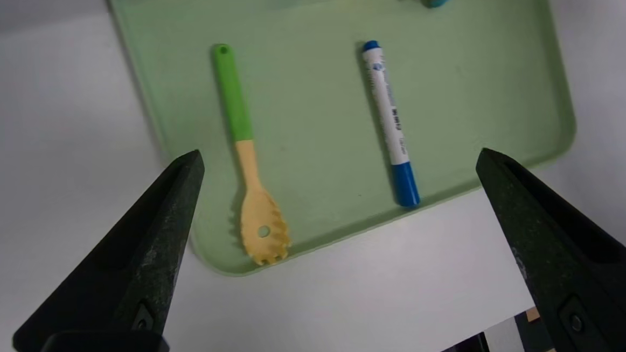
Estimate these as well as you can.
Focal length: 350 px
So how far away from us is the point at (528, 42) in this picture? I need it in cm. 33.9 centimeters
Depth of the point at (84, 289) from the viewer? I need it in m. 0.068 meters
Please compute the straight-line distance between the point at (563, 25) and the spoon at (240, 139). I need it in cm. 34.7 centimeters
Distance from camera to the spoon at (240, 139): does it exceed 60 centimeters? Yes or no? no
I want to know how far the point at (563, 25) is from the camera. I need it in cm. 35.0 centimeters
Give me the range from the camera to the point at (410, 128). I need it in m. 0.314 meters
